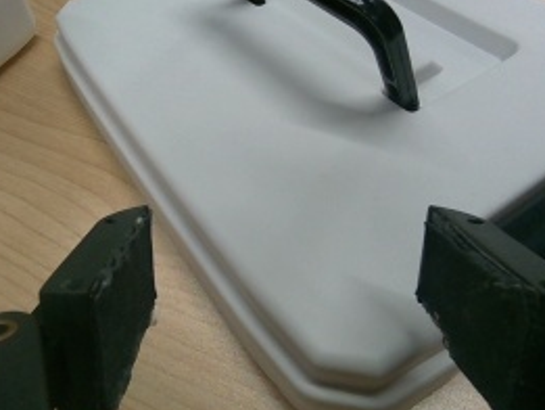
The lid at x=276, y=118 has a depth from the camera of 16.0 cm.
The depth of the black handle at x=360, y=24 is 13.4 cm.
The camera sees point x=475, y=210 at a depth of 13.2 cm.
Point x=264, y=162 lies at roughly 14.8 cm from the camera.
The actual distance between the lid at x=276, y=118 and the black handle at x=360, y=24 is close to 4.2 cm.
Of point x=214, y=358 and point x=266, y=34, the camera is closer to point x=214, y=358.
Measured point to point, point x=475, y=210 and point x=506, y=226 are 0.9 cm apart.
The depth of point x=406, y=132 is 15.2 cm.
